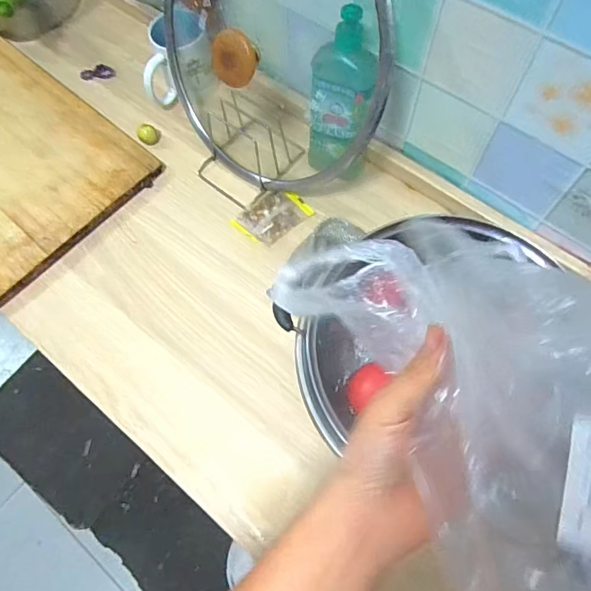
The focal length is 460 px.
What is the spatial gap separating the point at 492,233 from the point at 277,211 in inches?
10.73

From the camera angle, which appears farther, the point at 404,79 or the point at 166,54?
the point at 166,54

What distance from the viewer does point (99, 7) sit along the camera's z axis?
2.650ft

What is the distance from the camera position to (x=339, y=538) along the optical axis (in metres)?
0.227

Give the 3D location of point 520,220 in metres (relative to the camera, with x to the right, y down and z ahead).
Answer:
(0.278, -0.093, 0.574)

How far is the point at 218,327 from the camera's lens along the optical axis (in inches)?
22.63

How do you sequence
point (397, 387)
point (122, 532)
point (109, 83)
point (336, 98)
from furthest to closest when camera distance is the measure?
point (122, 532) > point (109, 83) > point (336, 98) > point (397, 387)

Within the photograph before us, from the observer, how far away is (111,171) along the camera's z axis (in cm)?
65.1

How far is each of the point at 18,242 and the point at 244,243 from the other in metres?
0.294

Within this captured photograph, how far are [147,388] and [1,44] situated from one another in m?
0.651

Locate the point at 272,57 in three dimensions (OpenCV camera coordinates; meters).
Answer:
(-0.031, -0.324, 0.634)

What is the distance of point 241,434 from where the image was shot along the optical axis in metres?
0.525

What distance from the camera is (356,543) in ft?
0.738

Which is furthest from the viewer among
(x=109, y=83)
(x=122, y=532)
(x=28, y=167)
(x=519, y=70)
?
(x=122, y=532)

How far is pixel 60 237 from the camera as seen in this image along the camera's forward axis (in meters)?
0.611

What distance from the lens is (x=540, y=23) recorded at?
40.2 centimetres

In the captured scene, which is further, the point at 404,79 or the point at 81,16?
the point at 81,16

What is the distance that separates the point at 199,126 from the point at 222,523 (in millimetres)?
513

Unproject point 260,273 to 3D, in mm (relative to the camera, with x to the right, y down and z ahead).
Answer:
(-45, -27, 592)

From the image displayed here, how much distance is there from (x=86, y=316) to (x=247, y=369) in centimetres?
22.0

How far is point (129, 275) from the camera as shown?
0.613 m

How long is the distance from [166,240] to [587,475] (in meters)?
0.564
